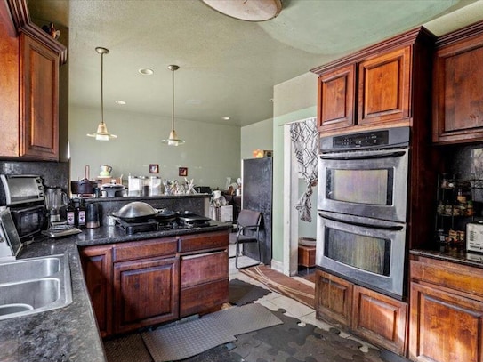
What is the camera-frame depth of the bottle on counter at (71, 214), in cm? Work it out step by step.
Edges: (71, 199), (72, 225)
Physical size across the view ≈ 23.4 cm
Apparent size = √((72 - 71)² + (225 - 199)²) = 26 px
Focal length ≈ 280 px
Distance = focal length × physical size / apparent size = 280 × 23.4 / 26 = 252.0 cm
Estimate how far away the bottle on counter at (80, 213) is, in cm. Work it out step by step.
Edges: (79, 199), (81, 228)
Physical size across the view ≈ 26.9 cm
Apparent size = √((81 - 79)² + (228 - 199)²) = 29 px
Distance = focal length × physical size / apparent size = 280 × 26.9 / 29 = 259.7 cm
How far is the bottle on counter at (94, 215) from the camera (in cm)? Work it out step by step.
Edges: (93, 202), (93, 228)
Physical size across the view ≈ 24.6 cm
Apparent size = 228 - 202 = 26 px
Distance = focal length × physical size / apparent size = 280 × 24.6 / 26 = 264.9 cm
